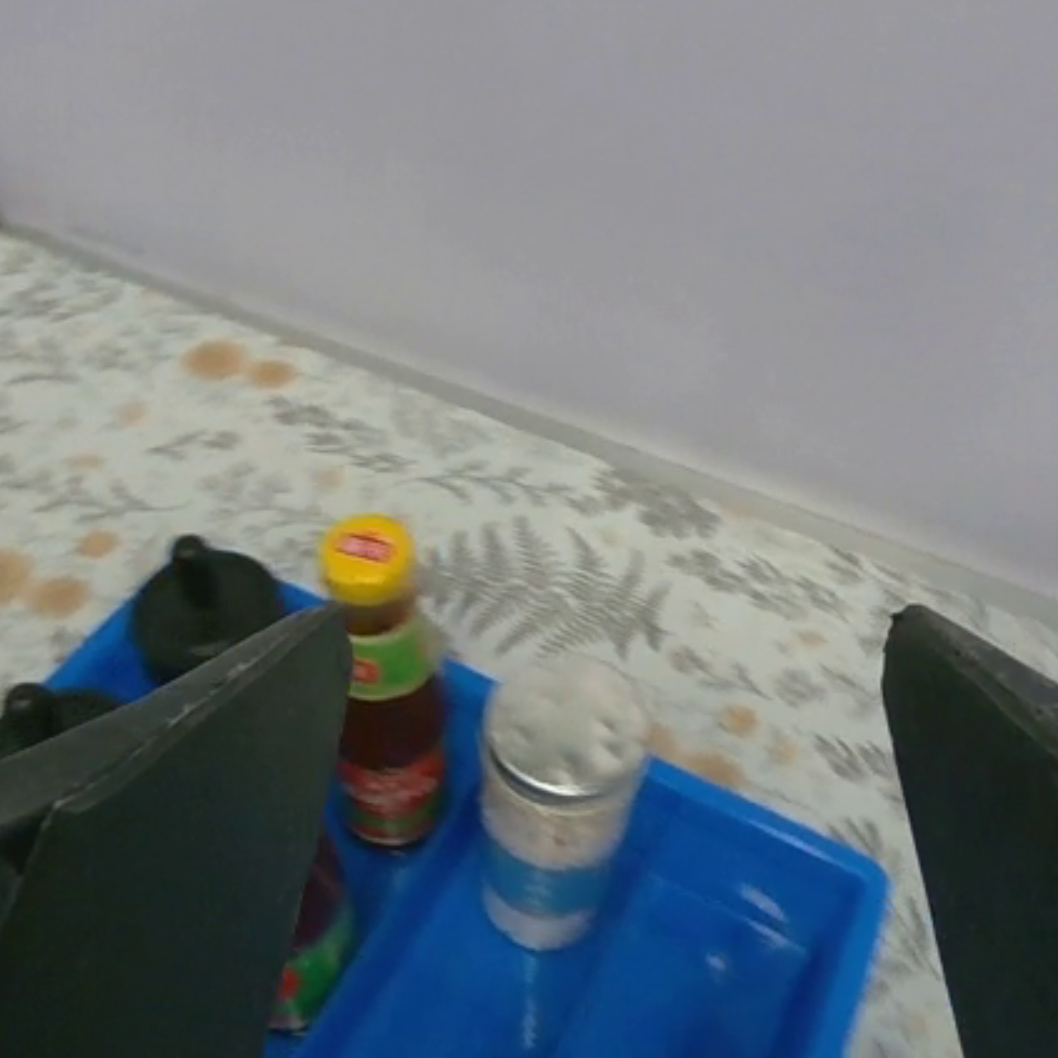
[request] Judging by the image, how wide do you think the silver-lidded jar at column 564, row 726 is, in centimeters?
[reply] 5.4 centimeters
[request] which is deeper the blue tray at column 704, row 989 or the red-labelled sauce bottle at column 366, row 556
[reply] the blue tray
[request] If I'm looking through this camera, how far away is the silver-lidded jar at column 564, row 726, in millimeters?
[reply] 377 millimeters
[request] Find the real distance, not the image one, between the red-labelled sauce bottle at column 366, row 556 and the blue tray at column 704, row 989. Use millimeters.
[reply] 251 millimeters
